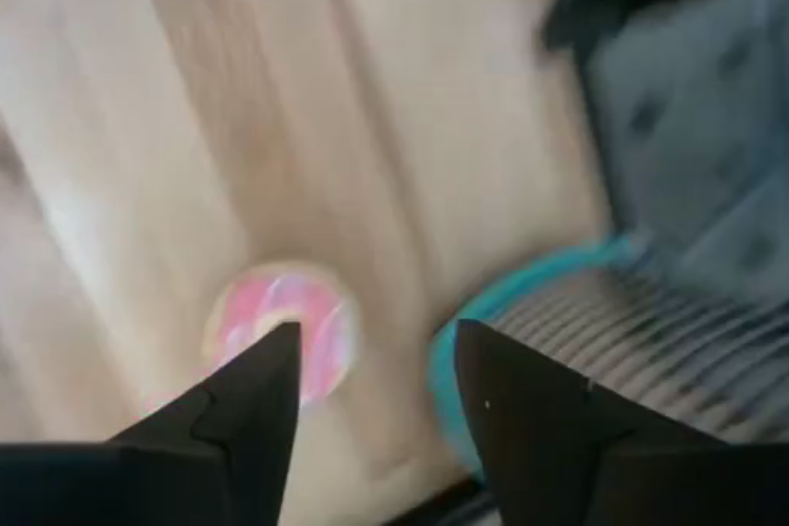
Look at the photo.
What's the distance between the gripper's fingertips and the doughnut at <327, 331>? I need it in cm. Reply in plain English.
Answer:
The doughnut at <327, 331> lies roughly 16.0 cm from the fingertips.
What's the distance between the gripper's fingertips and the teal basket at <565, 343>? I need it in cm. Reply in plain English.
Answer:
The teal basket at <565, 343> lies roughly 20.8 cm from the fingertips.
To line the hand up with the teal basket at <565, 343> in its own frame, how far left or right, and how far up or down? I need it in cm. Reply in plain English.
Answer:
The sideways and vertical offset from the gripper's axis to the teal basket at <565, 343> is 11.7 cm to the right and 8.6 cm down.
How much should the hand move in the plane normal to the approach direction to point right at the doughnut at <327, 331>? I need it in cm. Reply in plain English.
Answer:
To center the doughnut at <327, 331> on the tool axis, the gripper moves 1.7 cm to the left and 7.4 cm down.
